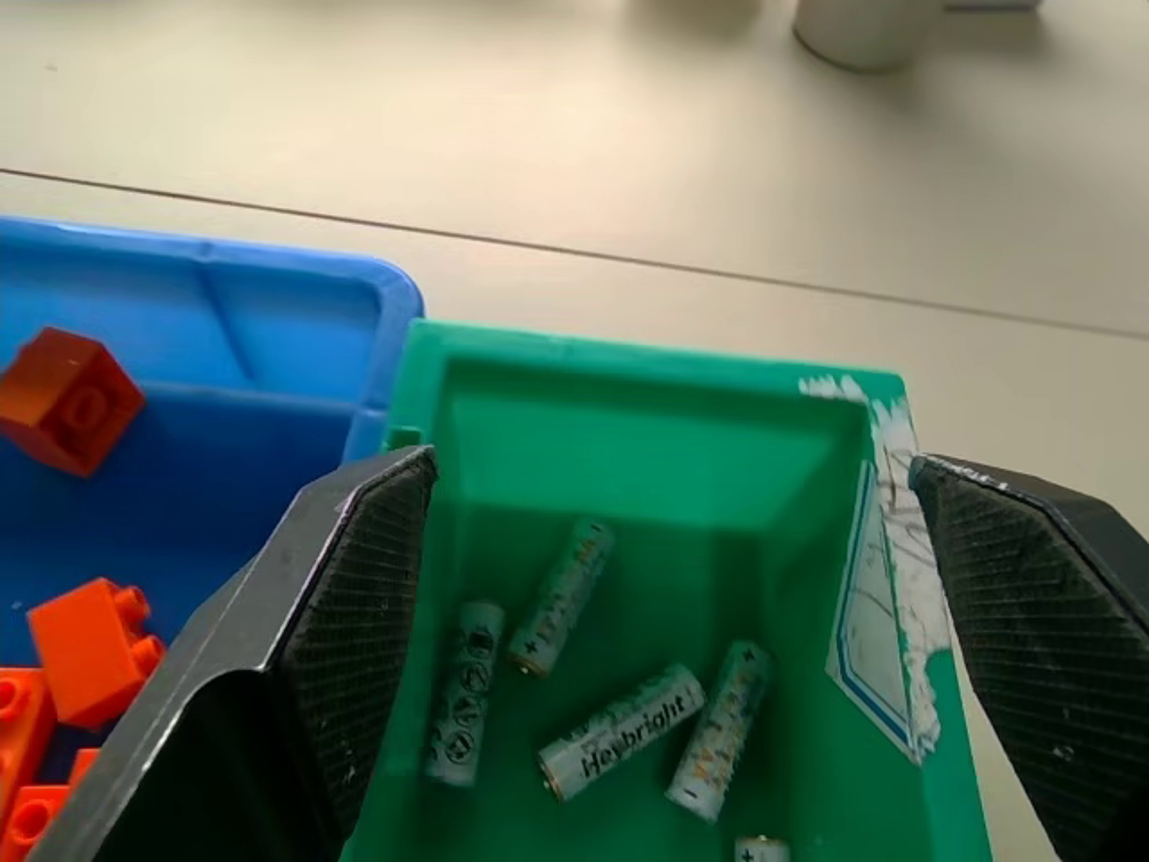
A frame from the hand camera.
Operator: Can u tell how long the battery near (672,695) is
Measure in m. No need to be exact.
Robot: 0.05 meters
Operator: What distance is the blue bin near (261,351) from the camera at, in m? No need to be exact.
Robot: 0.22 meters
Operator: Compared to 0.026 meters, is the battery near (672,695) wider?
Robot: nope
